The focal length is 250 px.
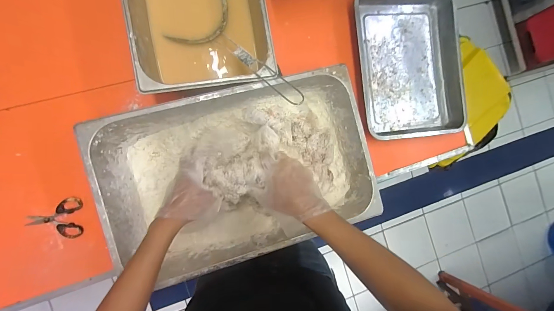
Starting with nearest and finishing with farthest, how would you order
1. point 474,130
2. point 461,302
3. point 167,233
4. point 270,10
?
point 167,233 → point 270,10 → point 474,130 → point 461,302

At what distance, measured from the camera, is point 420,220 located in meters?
1.68

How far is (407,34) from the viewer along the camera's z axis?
73.9cm

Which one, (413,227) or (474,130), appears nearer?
(474,130)

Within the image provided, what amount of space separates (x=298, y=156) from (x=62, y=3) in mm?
676

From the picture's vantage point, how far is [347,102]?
0.54 meters

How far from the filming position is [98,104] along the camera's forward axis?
589 millimetres

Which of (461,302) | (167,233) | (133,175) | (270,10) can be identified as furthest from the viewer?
(461,302)

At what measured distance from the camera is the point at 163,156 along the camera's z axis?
0.60m

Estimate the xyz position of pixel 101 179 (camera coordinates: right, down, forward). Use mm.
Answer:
(-323, 44, 470)

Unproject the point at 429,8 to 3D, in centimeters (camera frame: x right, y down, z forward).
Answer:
(44.9, -43.2, 74.7)

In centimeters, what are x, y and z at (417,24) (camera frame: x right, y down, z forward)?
(41.1, -38.0, 74.2)

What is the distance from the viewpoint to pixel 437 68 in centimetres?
75.9

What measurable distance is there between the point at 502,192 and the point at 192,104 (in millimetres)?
2232

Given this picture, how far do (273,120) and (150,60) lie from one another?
0.29 meters

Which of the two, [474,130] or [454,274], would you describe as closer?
[474,130]

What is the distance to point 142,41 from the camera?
1.652 feet

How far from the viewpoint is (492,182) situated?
1846 mm

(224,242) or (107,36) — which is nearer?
(224,242)

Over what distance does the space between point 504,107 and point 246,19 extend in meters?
1.18

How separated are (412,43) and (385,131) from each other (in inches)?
10.89

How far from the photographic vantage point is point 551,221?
1852 mm

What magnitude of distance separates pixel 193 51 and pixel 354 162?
0.45 m
